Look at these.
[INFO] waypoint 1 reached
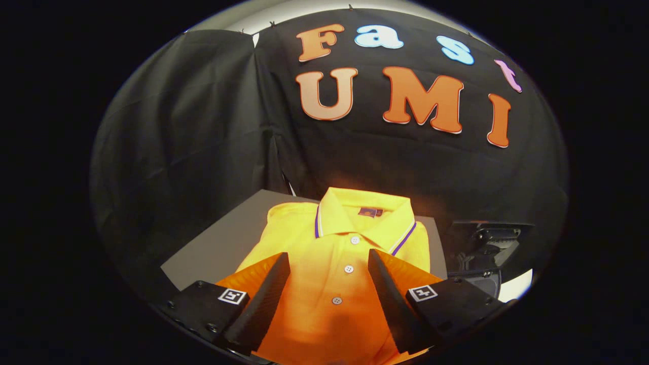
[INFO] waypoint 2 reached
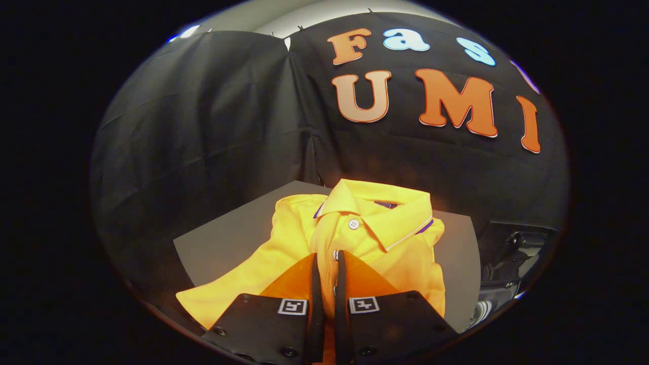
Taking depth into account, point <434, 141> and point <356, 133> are 39 centimeters apart.
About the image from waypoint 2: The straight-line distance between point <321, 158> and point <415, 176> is 54 centimeters.
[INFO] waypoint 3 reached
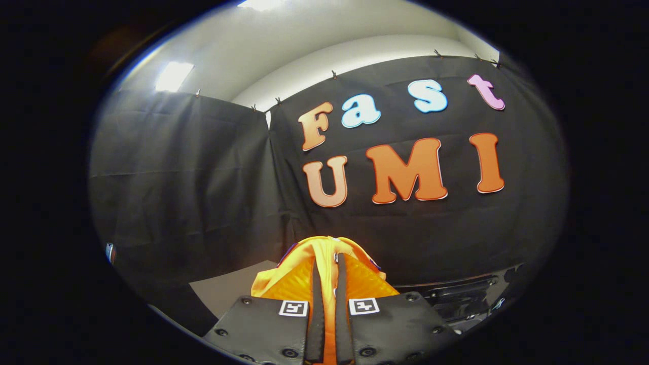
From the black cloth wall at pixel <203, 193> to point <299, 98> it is 103 centimeters.
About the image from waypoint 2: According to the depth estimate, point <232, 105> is 54 centimeters from the camera.
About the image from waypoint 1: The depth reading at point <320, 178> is 94 centimeters.
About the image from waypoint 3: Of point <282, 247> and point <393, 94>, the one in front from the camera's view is point <393, 94>.
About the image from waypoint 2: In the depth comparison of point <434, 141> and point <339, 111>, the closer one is point <434, 141>.
